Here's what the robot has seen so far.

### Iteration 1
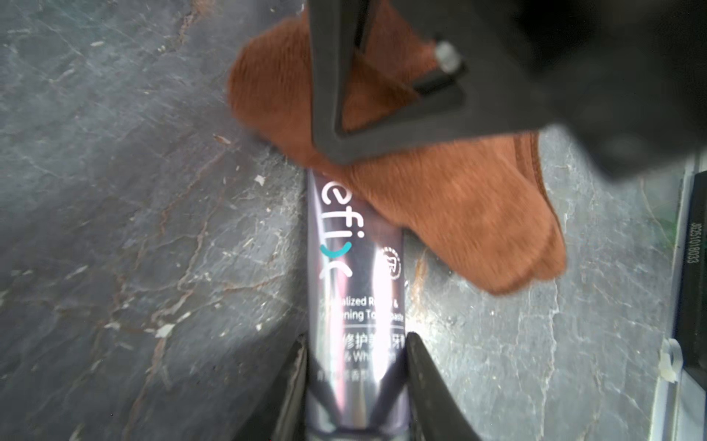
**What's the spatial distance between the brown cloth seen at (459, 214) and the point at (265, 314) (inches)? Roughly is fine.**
3 inches

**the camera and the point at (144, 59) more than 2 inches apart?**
yes


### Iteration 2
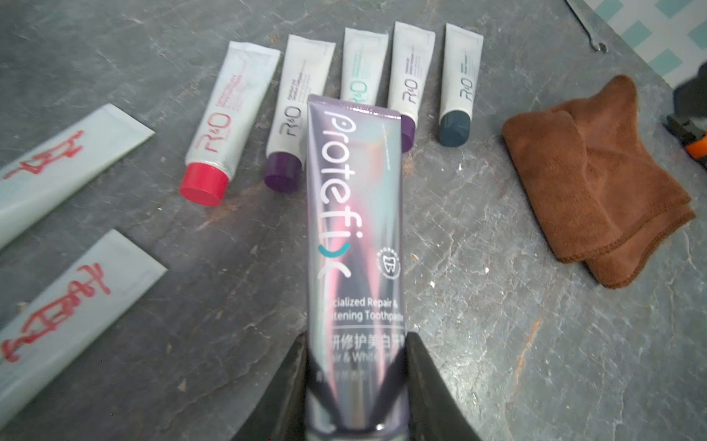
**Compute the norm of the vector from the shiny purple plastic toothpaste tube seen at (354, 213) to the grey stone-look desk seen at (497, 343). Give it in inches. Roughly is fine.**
7 inches

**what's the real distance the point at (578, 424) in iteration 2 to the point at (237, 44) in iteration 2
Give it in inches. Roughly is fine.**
16 inches

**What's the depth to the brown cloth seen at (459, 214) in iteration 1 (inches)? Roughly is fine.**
4 inches

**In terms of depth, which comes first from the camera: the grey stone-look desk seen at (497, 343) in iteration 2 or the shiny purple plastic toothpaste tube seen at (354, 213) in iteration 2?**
the shiny purple plastic toothpaste tube

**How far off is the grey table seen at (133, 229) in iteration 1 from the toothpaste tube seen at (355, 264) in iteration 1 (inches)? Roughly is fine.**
3 inches

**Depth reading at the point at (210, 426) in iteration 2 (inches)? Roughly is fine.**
6 inches

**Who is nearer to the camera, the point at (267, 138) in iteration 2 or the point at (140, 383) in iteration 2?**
the point at (140, 383) in iteration 2

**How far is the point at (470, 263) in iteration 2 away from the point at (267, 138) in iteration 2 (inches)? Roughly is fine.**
8 inches

